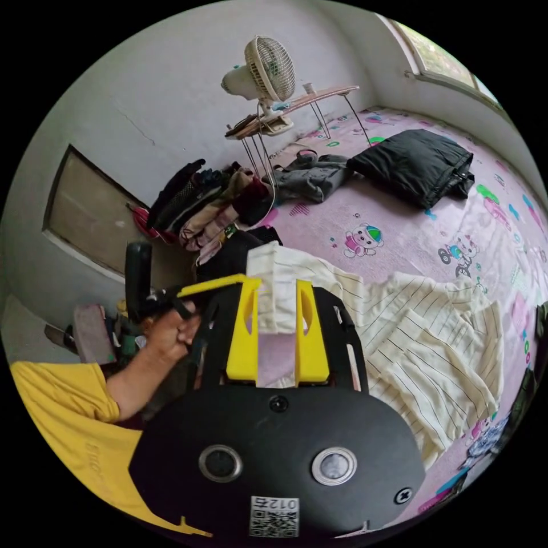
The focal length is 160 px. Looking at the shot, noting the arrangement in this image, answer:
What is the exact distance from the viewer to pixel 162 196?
0.58m

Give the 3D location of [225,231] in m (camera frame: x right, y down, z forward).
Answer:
(-0.214, -0.209, 0.674)

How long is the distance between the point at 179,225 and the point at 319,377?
872mm

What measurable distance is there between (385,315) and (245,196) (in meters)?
0.71

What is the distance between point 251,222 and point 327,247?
0.35 metres

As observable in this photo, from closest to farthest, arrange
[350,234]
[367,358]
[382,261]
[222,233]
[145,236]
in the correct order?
[367,358] → [382,261] → [350,234] → [222,233] → [145,236]

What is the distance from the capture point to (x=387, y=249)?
351 millimetres

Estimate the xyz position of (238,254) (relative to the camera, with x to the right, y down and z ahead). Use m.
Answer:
(-0.114, -0.080, 0.515)

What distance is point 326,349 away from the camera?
0.07m

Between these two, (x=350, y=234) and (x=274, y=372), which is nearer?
(x=274, y=372)

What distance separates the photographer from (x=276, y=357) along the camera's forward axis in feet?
1.22

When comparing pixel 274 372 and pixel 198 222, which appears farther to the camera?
pixel 198 222

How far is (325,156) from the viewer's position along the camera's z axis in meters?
0.60

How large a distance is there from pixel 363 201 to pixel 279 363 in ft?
1.82

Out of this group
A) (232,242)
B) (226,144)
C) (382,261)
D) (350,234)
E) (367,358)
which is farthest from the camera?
(226,144)

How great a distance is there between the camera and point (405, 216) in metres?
0.35

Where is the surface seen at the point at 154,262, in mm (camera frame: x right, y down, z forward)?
(-1133, -151, 1282)

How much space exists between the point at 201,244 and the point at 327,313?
0.80 metres

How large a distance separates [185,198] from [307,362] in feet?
2.58

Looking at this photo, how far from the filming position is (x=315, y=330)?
0.250ft

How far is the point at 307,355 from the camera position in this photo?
0.214 feet

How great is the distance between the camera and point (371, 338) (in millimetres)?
263
